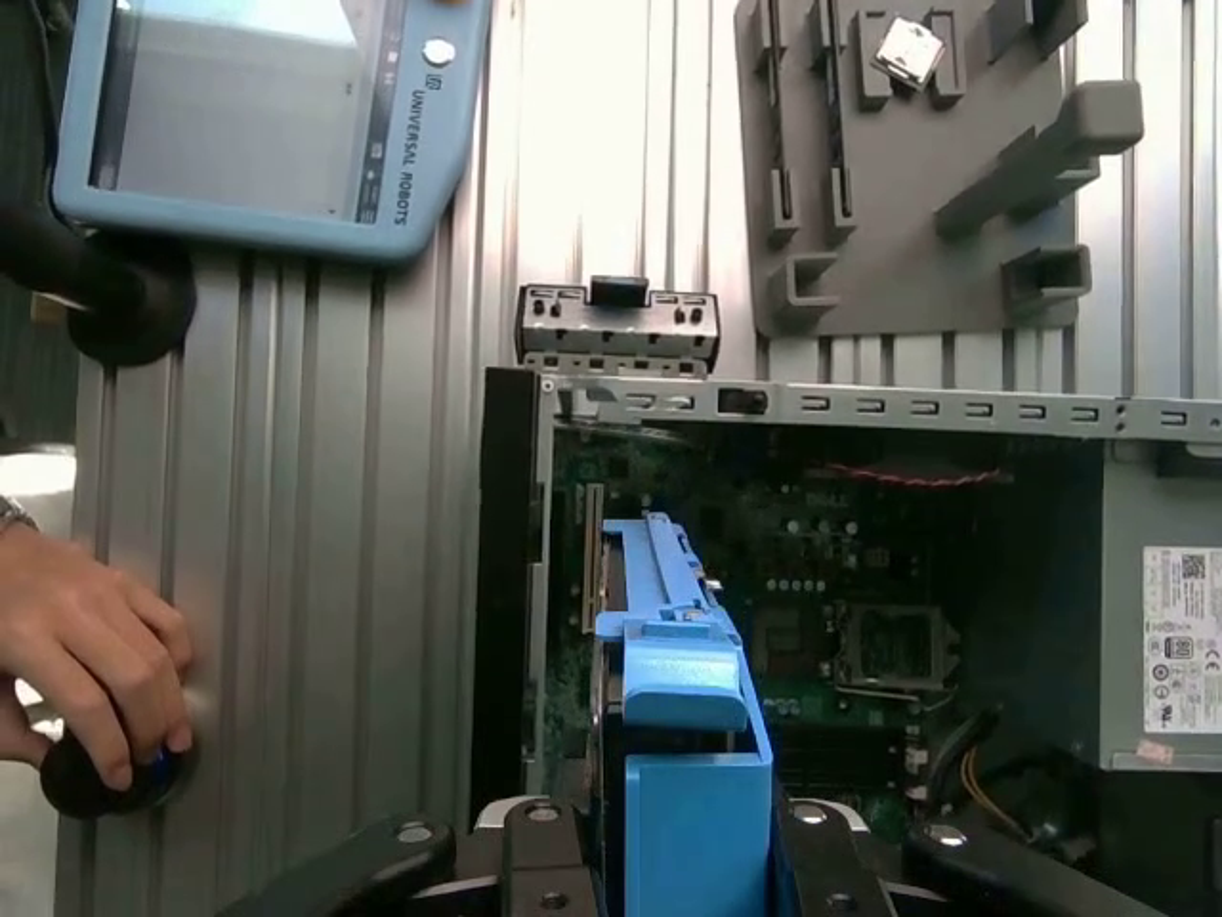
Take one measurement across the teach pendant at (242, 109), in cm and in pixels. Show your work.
Actual span ≈ 22.3 cm
Endpoints: (68, 90), (466, 134)
Apparent span = sqrt((466 - 68)^2 + (134 - 90)^2) = 400 px
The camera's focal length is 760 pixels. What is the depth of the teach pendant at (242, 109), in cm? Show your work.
Depth = focal length * actual span / apparent span = 760 * 22.3 / 400 = 42.4 cm
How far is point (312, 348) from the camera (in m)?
0.461
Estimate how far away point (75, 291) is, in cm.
39.7
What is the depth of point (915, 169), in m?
0.473
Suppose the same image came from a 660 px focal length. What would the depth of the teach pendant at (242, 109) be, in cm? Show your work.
Depth = focal length * actual span / apparent span = 660 * 22.3 / 400 = 36.8 cm
